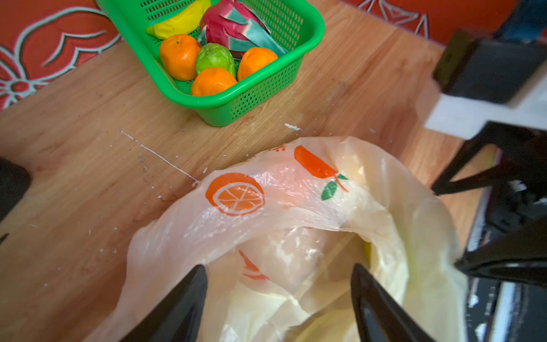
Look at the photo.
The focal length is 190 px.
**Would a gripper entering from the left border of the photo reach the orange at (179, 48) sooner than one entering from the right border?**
yes

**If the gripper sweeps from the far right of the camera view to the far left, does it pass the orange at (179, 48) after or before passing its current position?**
after

